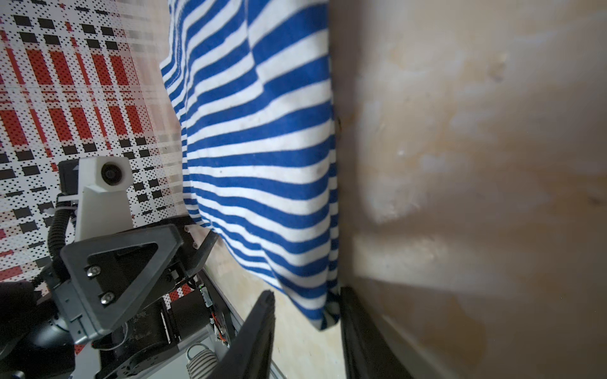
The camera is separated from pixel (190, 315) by 350 mm.
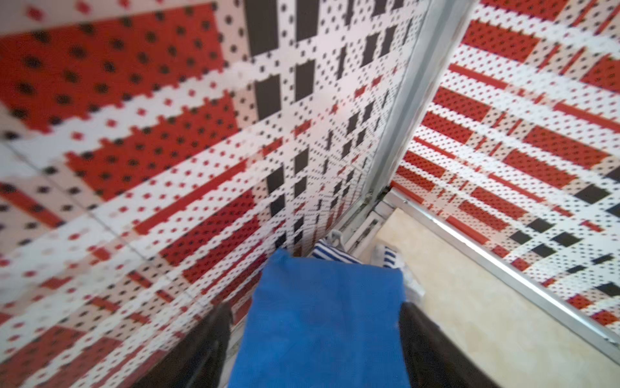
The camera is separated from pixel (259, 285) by 223 mm.
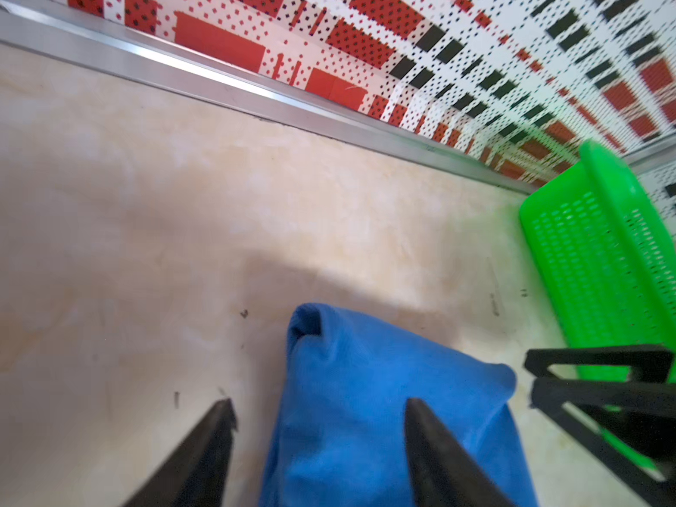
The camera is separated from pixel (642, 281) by 315 mm.
